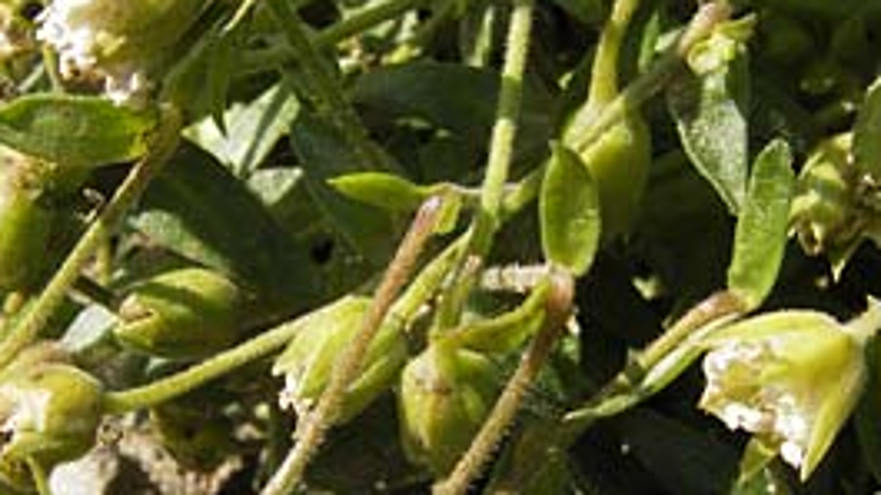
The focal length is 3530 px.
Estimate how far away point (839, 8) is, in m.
0.294
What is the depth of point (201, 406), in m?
0.303
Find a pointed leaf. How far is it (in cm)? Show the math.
Position in the image: (762, 224)
Endpoints: (749, 307), (779, 141)
Span in pixels = √((779 − 749)² + (307 − 141)²) = 169 px
Physical span ≈ 1.2 cm
Distance = focal length × physical span / span in pixels = 3530 × 1.2 / 169 = 25.1 cm
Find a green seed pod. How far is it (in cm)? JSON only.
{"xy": [131, 8], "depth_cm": 24.9}
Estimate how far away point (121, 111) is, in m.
0.253
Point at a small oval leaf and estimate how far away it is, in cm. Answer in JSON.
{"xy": [570, 210], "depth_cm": 25.1}
